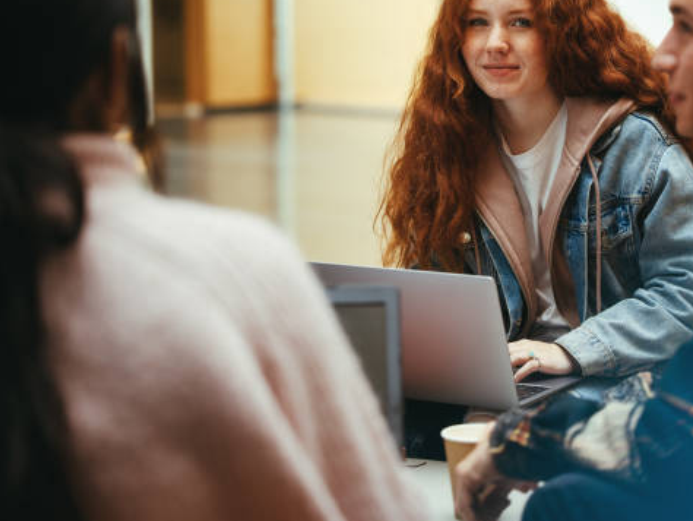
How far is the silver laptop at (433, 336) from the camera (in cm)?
231.2
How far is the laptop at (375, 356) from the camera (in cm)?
196.6
